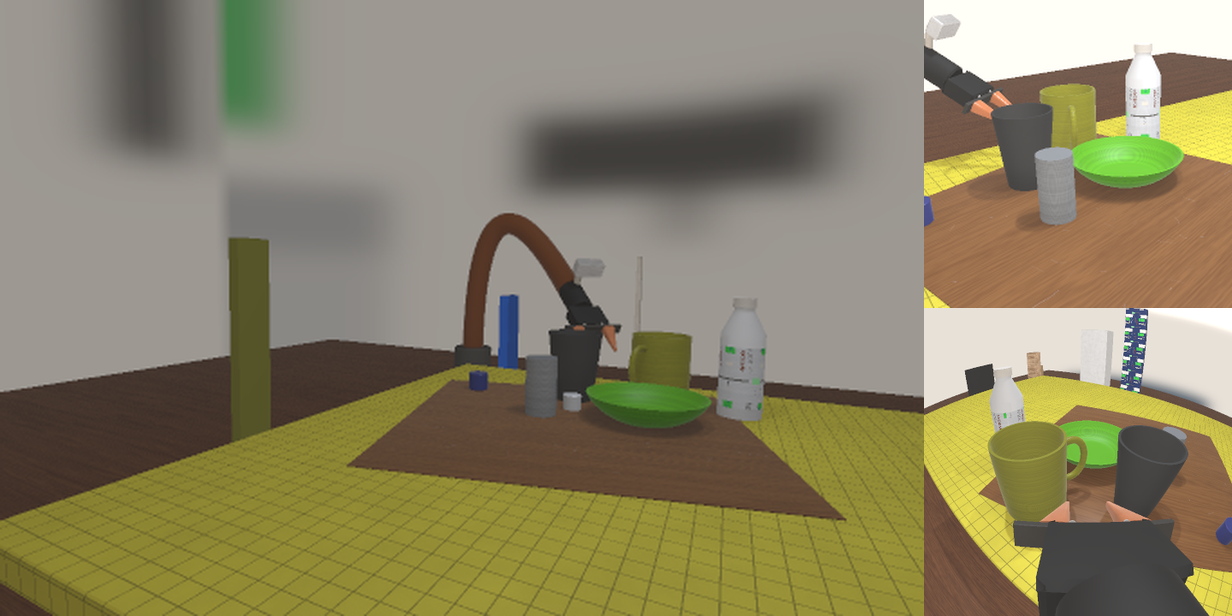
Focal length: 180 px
<question>What's the distance to the spot at pixel (949, 426) from the camera position? A rough figure will do. Spell it out.</question>
<answer>Forty-six centimetres</answer>
<question>What's the distance to the spot at pixel (1111, 520) from the camera position? A rough figure will do. Spell it out.</question>
<answer>Twenty-four centimetres</answer>
<question>Please compare the cup at (1144, 473) and the bottle at (1005, 399) and say which is nearer to the camera.</question>
<answer>The cup</answer>
<question>The bowl at (1096, 443) closer than 65 centimetres to the lens? Return a boolean.</question>
<answer>True</answer>
<question>How far apart are the cup at (1144, 473) and the cylinder at (1228, 531) in real space, point to point? A rough figure will do. Spell it out.</question>
<answer>Seventeen centimetres</answer>
